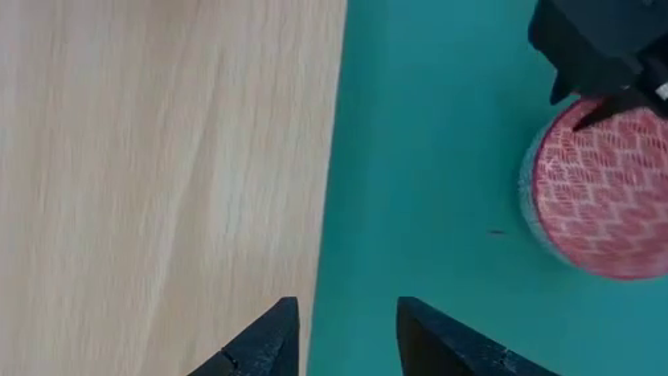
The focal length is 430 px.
**my fingertips and the red small bowl at pixel [625, 180]: how far apart, in centimetres? Tell me briefly.**
approx 26.0 centimetres

